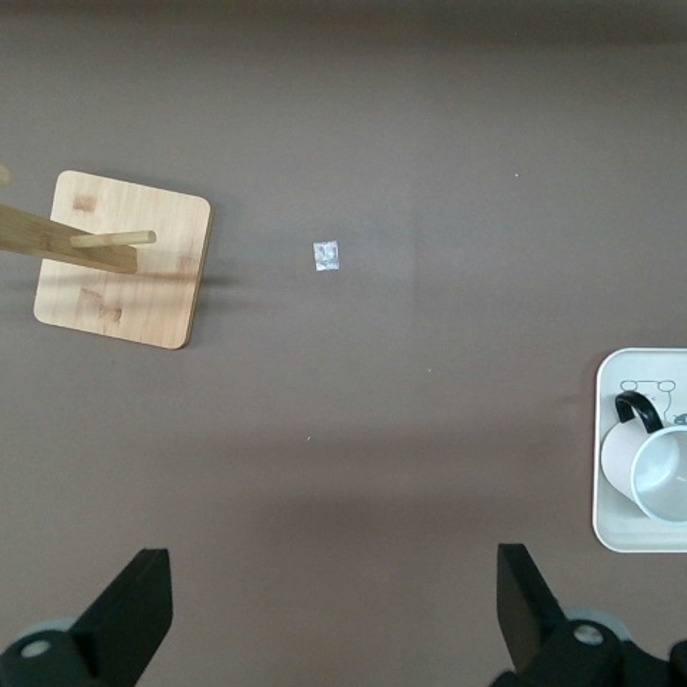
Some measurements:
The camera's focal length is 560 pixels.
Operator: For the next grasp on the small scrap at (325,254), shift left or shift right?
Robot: left
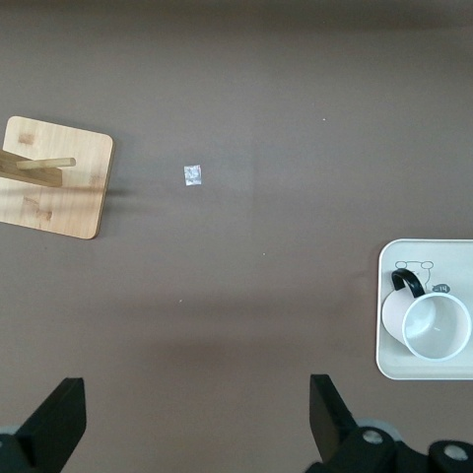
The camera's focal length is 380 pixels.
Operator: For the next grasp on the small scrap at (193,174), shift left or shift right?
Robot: left
